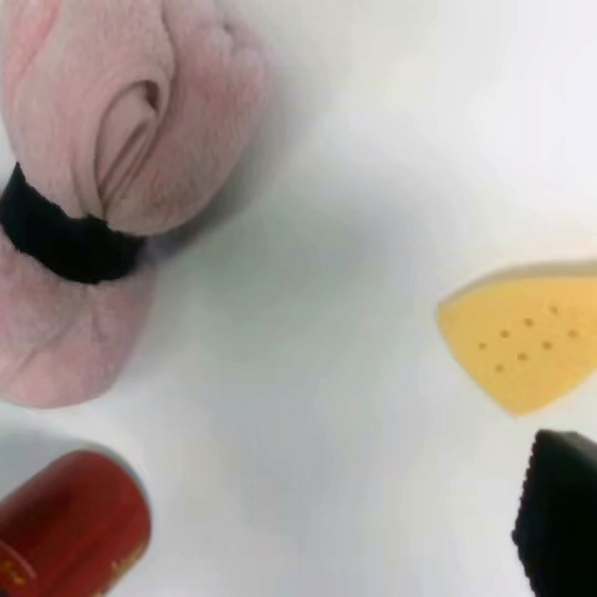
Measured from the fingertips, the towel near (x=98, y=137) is 15.5 cm away.
